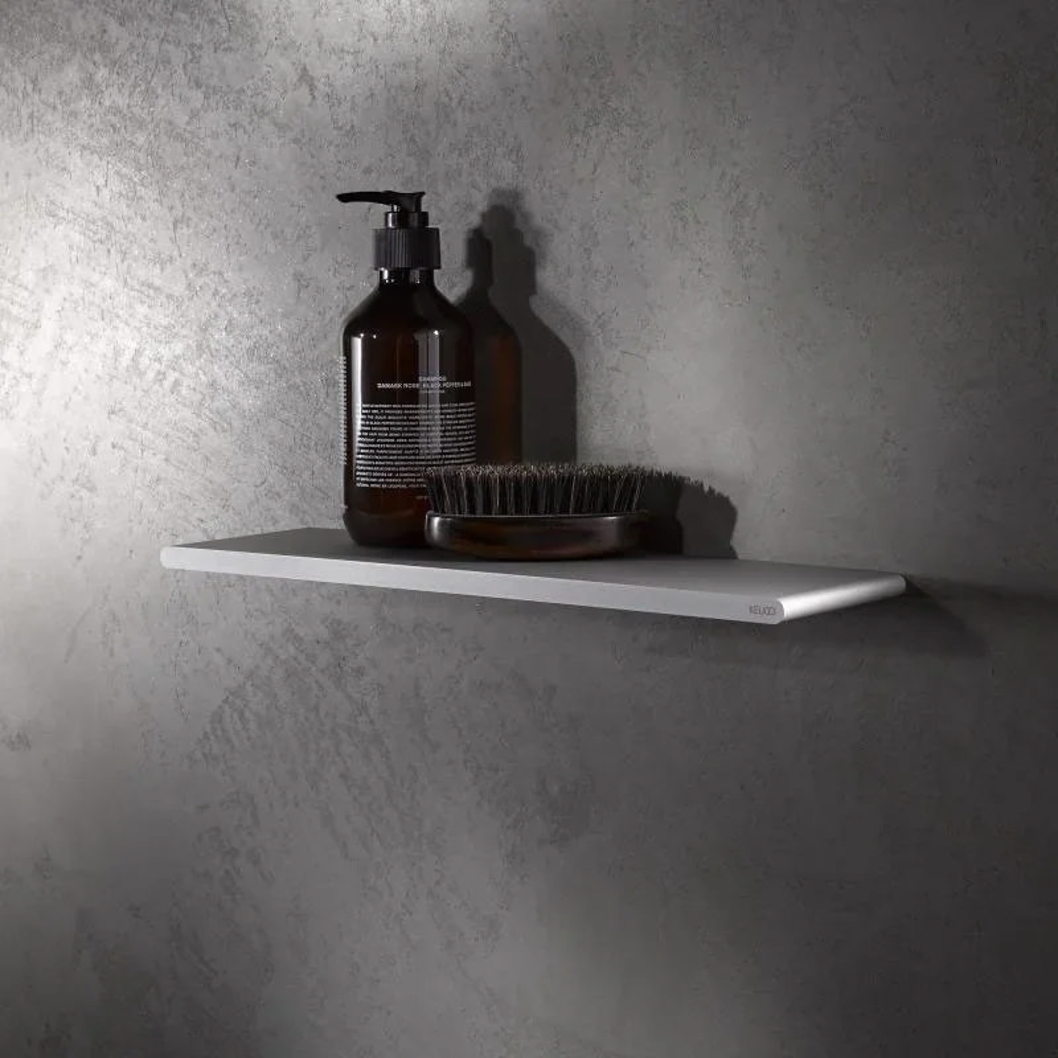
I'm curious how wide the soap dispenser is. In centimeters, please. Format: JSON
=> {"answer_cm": 7.2}
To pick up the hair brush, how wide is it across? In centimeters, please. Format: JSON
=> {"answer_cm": 5.0}
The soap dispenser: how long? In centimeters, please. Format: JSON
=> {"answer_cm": 19.5}
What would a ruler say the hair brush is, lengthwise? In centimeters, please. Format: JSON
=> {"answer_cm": 11.2}
